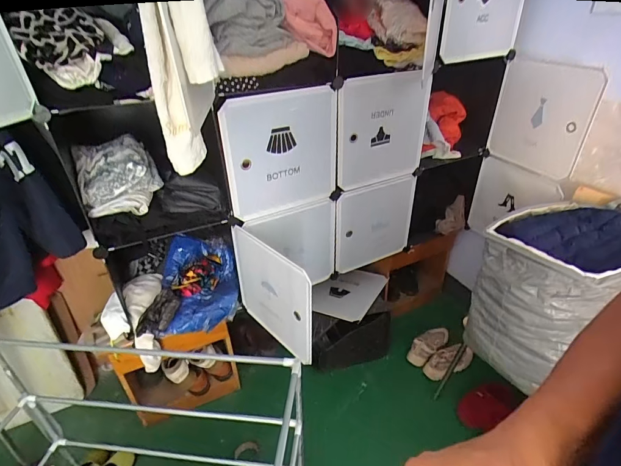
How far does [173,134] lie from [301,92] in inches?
20.00

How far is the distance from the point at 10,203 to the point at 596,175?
74.48 inches

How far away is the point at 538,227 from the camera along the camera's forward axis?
1.047 m

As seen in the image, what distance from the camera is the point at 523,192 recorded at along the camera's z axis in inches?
55.71

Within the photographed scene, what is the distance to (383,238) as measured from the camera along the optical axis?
4.844 feet

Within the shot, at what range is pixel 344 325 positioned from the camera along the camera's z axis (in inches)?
59.29

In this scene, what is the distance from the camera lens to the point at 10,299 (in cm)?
121.6

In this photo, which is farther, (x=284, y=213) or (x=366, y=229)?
(x=366, y=229)

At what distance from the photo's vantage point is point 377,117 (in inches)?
44.83

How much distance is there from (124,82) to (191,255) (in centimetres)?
64.6

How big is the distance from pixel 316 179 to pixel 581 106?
33.67 inches

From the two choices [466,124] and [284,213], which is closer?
[284,213]

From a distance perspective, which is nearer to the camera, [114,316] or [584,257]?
[584,257]

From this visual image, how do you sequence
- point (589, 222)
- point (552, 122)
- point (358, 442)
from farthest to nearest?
point (358, 442)
point (552, 122)
point (589, 222)

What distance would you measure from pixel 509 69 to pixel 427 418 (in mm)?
1394

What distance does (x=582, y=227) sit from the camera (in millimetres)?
1043

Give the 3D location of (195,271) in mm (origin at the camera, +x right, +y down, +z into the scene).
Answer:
(-411, 136, 1265)

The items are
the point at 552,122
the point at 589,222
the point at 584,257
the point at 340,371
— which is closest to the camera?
the point at 584,257

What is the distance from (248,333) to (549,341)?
1.222 m

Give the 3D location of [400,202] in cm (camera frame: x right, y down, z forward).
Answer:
(36.4, -12.2, 143.2)

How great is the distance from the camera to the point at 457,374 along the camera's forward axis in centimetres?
162.3

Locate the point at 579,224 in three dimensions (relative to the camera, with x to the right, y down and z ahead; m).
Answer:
(0.797, -0.024, 1.050)

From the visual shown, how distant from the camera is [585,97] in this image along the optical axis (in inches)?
42.64
